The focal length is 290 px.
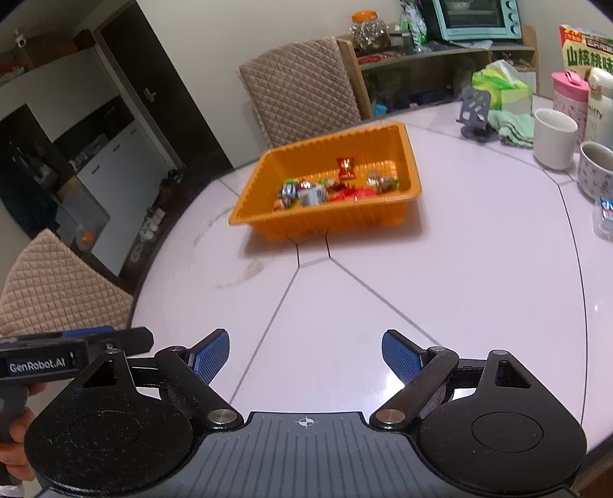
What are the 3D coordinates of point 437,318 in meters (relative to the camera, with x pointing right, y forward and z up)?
(0.141, 0.283, -0.058)

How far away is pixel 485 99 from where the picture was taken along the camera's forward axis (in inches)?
15.19

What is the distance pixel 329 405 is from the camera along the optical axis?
26.7 cm

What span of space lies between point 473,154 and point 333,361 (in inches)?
16.72

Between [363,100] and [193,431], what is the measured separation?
47.15 inches

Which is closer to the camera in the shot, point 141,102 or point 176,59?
point 176,59

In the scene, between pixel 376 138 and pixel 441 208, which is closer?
pixel 441 208

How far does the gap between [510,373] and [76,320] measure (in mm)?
1111

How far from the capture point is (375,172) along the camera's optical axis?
1.492ft

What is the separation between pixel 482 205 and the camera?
1.151ft

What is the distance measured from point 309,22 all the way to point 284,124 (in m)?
0.545

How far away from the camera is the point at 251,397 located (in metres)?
0.300

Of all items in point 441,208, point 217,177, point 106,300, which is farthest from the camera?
point 106,300

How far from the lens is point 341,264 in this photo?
0.378m

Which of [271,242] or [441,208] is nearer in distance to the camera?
[441,208]

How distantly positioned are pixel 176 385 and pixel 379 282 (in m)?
0.298

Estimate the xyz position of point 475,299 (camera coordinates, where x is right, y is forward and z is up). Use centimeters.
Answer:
(18.7, 27.7, -3.8)

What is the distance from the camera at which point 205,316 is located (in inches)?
15.97

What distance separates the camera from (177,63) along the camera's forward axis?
1.051m

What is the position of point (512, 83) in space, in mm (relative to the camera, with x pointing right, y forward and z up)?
(439, 399, 388)

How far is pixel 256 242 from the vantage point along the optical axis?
0.470 metres

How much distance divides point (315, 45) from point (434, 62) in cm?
66.8

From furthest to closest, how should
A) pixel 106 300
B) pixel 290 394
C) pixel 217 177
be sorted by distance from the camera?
pixel 106 300
pixel 217 177
pixel 290 394
